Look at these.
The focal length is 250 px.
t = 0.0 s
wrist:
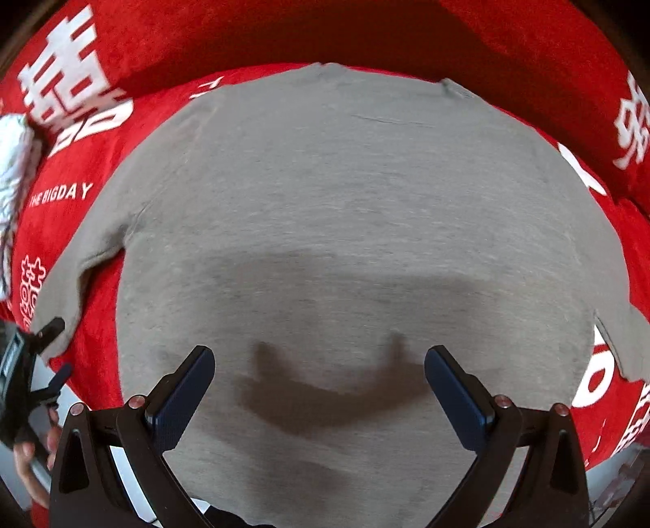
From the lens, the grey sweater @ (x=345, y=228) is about 15.6 cm away.
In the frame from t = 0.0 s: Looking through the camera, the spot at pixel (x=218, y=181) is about 17.2 cm away.
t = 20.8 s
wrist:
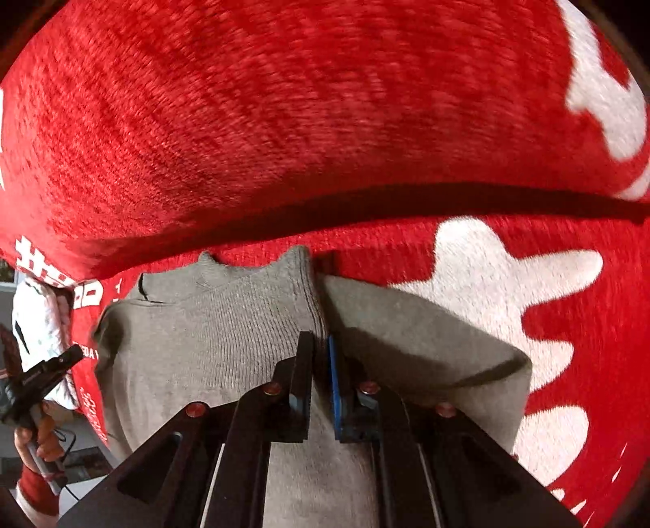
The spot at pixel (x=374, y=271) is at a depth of 14.4 cm.
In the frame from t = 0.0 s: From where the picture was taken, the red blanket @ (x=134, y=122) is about 24.1 cm away.
